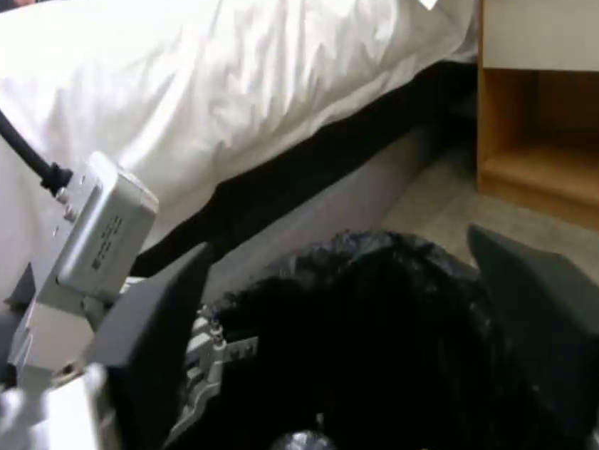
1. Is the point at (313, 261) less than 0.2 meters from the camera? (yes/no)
no
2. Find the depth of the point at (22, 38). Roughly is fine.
approximately 0.42 meters
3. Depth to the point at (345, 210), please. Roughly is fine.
approximately 0.83 meters
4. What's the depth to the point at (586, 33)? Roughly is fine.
approximately 0.65 meters
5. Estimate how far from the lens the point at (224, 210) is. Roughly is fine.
approximately 0.63 meters
